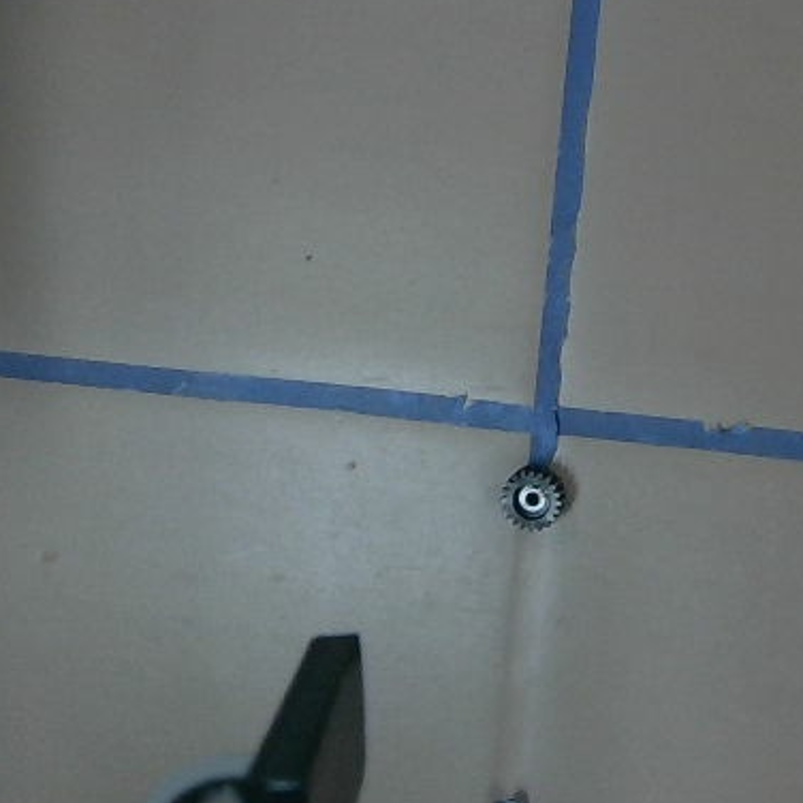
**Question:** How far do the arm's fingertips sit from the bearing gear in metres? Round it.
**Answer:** approximately 0.19 m

